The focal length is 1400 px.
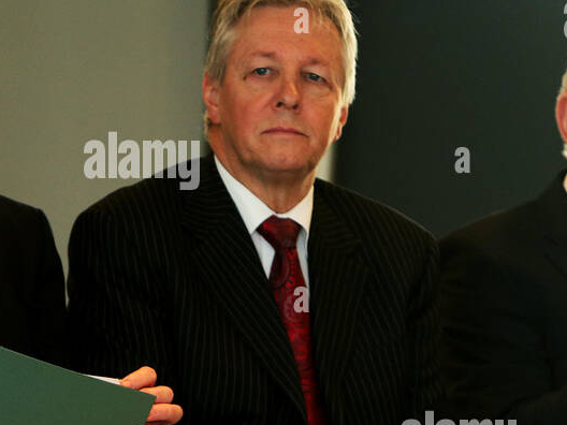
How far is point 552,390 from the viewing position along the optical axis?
3088 mm

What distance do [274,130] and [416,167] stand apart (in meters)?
1.67

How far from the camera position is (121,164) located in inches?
178

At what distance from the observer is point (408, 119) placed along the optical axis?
4.37 metres

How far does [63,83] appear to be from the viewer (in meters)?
4.34

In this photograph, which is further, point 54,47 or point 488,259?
point 54,47

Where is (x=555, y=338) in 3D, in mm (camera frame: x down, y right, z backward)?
(273, 586, -3112)

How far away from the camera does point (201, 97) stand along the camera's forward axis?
4.47 m

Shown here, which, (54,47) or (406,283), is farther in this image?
(54,47)

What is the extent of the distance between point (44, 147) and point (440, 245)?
155cm

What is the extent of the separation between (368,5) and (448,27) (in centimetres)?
25

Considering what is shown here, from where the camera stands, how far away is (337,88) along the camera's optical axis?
2.87 metres

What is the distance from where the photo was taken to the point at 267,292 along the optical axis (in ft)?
8.88

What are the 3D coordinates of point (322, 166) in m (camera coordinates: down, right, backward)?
(-0.14, 0.12, -4.37)

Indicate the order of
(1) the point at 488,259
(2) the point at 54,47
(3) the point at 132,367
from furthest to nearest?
(2) the point at 54,47
(1) the point at 488,259
(3) the point at 132,367

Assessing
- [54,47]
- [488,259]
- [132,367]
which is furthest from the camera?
[54,47]

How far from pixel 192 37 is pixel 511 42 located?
0.99 metres

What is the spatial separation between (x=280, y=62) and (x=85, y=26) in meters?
1.69

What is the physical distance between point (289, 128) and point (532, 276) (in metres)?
0.70

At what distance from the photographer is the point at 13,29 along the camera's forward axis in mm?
4285

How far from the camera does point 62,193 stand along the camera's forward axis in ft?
14.2

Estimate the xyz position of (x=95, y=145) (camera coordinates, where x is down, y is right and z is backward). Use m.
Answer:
(-0.21, -0.59, -4.39)

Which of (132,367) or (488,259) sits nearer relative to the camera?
(132,367)
